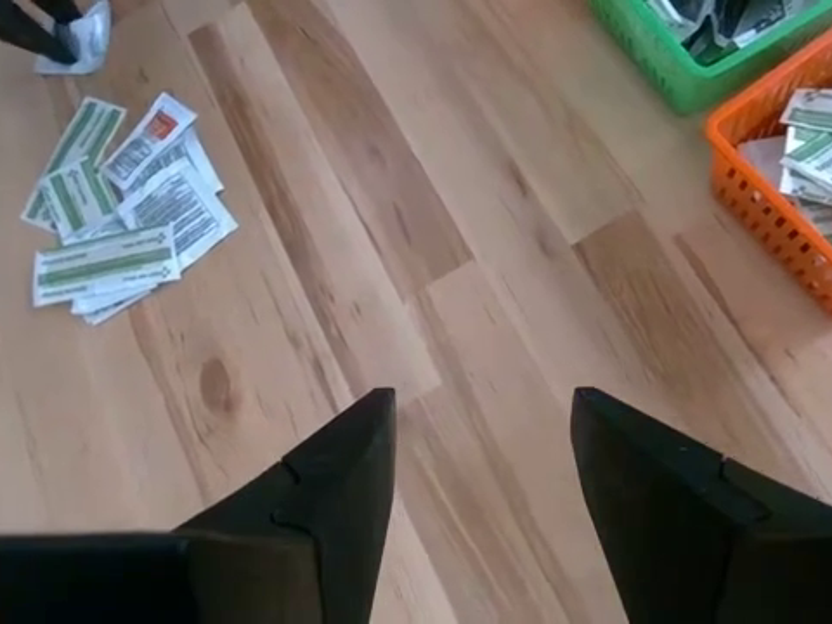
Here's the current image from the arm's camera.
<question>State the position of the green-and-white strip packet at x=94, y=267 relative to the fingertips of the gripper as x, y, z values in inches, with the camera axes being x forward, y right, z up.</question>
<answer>(8.4, -8.2, 1.8)</answer>
